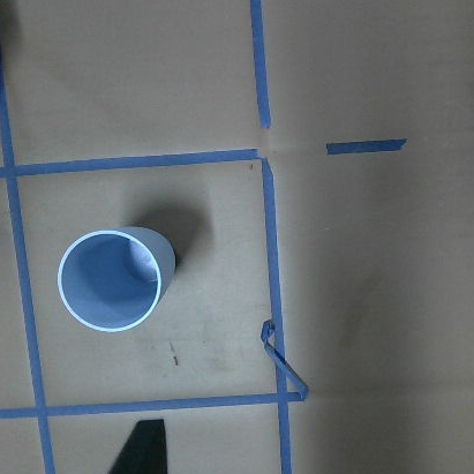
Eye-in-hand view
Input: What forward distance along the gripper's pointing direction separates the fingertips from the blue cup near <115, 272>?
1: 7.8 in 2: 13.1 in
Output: 2: 13.1 in
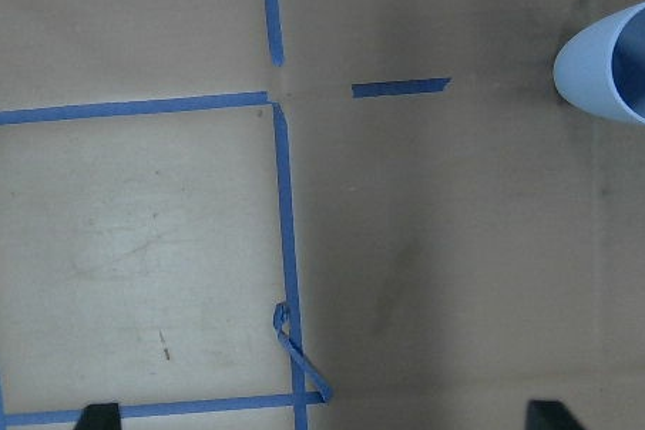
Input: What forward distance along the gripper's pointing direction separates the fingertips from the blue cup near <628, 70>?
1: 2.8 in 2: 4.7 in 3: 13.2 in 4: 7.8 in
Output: 3: 13.2 in
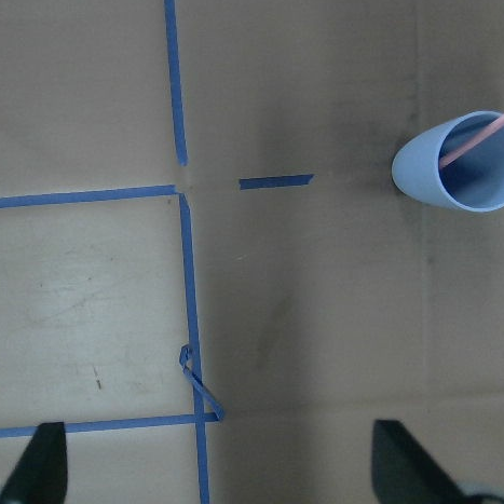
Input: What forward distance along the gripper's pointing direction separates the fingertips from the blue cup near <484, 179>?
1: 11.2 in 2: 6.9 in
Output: 1: 11.2 in
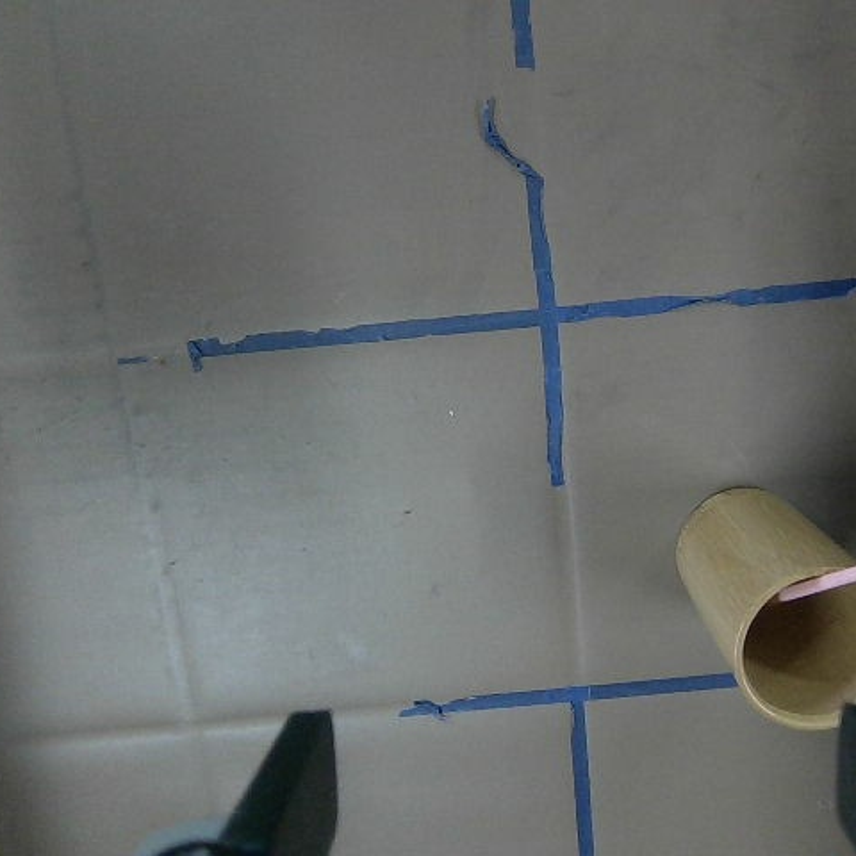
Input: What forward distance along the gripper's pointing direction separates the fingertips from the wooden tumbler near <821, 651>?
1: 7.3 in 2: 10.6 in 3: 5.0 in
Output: 2: 10.6 in
